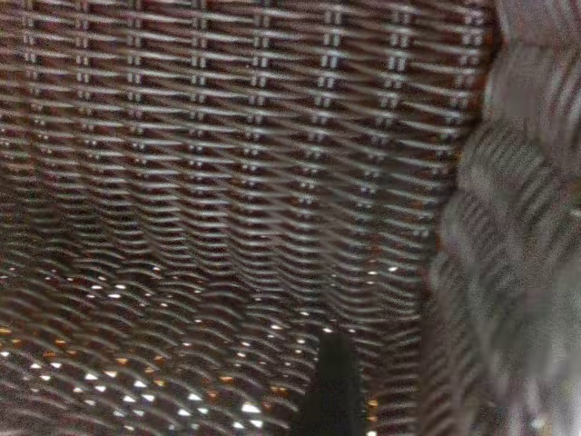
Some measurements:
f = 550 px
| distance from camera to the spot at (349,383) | 4 in |
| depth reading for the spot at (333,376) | 4 in |
